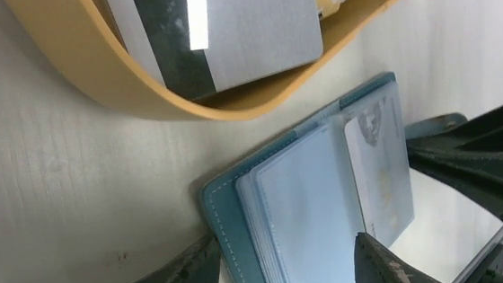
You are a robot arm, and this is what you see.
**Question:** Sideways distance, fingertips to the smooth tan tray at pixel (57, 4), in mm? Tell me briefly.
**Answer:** I'd say 43 mm left.

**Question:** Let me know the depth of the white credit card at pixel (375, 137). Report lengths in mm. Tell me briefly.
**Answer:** 214 mm, roughly.

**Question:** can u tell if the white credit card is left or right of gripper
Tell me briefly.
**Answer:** Right, judging by the image.

